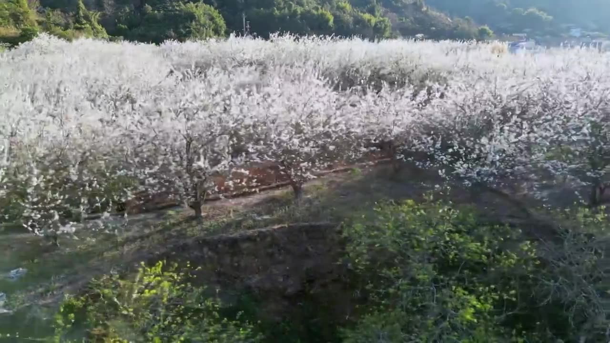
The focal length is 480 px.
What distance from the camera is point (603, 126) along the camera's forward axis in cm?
683

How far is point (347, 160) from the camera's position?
8.78 m

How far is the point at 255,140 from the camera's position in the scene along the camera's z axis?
6887 millimetres

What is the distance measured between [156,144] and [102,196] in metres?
1.01

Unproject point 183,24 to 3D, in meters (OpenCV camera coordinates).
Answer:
(-5.61, -6.80, 22.33)

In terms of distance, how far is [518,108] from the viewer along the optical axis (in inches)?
310

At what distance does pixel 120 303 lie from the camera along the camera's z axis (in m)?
4.82

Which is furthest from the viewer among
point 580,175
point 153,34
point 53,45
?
point 153,34

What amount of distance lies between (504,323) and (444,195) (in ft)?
8.12

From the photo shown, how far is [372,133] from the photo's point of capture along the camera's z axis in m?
8.09

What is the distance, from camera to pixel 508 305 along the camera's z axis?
5539 mm

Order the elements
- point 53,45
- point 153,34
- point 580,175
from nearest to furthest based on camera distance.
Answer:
point 580,175 → point 53,45 → point 153,34

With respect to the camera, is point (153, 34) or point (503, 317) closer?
point (503, 317)

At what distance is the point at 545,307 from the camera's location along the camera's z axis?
17.9 feet

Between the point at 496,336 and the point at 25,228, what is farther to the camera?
the point at 25,228

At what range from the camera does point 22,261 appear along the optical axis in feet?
18.6

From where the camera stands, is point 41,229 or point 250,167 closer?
point 41,229

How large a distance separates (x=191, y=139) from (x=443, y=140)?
4.31 meters

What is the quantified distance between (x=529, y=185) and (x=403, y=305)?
12.2 ft

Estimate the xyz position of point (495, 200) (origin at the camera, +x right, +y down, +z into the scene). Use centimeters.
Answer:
(296, 45, 750)

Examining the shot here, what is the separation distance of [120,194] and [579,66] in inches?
303

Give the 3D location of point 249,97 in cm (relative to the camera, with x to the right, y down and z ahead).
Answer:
(-78, -104, 679)

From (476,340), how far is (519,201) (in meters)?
3.57
